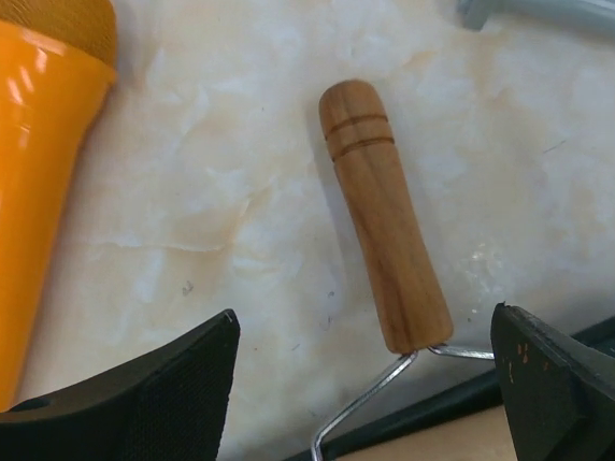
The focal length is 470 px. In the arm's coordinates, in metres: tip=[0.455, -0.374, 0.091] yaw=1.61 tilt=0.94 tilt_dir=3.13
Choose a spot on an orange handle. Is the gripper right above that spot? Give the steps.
Orange handle: pixel (5, 215)
Spot straight below the gripper: (361, 308)
Offset right in the image ~ -0.139 m
Offset up in the image ~ 0.036 m
Image right, in the arm's axes = (cos(yaw), sin(yaw)) = (cos(1.61), sin(1.61)) = (-0.039, 0.999)
Image up, in the arm's axes = (-sin(yaw), cos(yaw)) = (-0.999, -0.039)
Move = offset right * image right + offset up * image up = -0.139 * (-0.039, 0.999) + 0.036 * (-0.999, -0.039) = (-0.031, -0.140) m
Goal = tip + move = (0.455, -0.374) + (-0.031, -0.140) = (0.424, -0.514) m
Distance to move = sqrt((-0.031)**2 + (-0.140)**2) = 0.143 m
Lined up (within 0.02 m)? 0.143 >= 0.02, so no
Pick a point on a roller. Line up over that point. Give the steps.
Roller: pixel (387, 247)
Spot straight below the gripper: (361, 308)
Offset right in the image ~ 0.009 m
Offset up in the image ~ 0.026 m
Image right, in the arm's axes = (cos(yaw), sin(yaw)) = (cos(1.61), sin(1.61)) = (-0.039, 0.999)
Image up, in the arm's axes = (-sin(yaw), cos(yaw)) = (-0.999, -0.039)
Move = offset right * image right + offset up * image up = 0.009 * (-0.039, 0.999) + 0.026 * (-0.999, -0.039) = (-0.026, 0.008) m
Goal = tip + move = (0.455, -0.374) + (-0.026, 0.008) = (0.429, -0.366) m
Distance to move = sqrt((-0.026)**2 + 0.008**2) = 0.027 m
Lined up already (within 0.02 m)? 0.027 >= 0.02, so no
